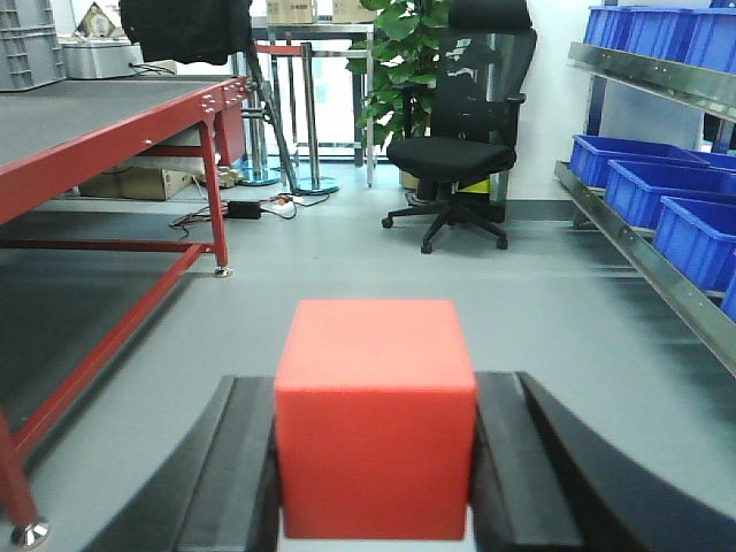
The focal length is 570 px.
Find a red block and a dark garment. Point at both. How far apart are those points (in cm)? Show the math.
Red block: at (376, 385), depth ~ 8.7 cm
Dark garment: at (188, 31), depth ~ 244.6 cm
Gap in the image plane ~ 124.7 cm
Depth gap = 244.6 - 8.7 = 235.9 cm
Straight-line distance = sqrt(gap in the image plane**2 + depth gap**2) = sqrt(124.7**2 + 235.9**2) = 266.8 cm
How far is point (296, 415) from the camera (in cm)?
8.8
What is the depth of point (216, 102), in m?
2.359
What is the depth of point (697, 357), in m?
1.869
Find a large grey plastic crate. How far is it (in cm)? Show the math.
Pixel: (31, 63)
Edges: (28, 29), (32, 87)
Apparent size = sqrt((32 - 28)**2 + (87 - 29)**2) = 58 px
True size ~ 22.0 cm
Distance from the camera = focal length * true size / apparent size = 570 * 22.0 / 58 = 216.2 cm
